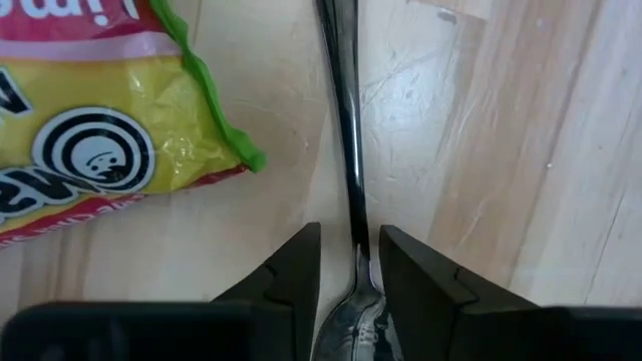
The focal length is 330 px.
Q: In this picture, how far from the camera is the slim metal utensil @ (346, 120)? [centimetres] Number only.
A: 10.5
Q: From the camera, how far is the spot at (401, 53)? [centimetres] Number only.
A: 10.3
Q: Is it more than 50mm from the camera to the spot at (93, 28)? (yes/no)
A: yes
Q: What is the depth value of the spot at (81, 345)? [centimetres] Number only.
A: 3.6
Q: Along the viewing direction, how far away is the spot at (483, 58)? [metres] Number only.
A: 0.105
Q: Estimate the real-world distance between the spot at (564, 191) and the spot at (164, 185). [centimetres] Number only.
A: 13.1
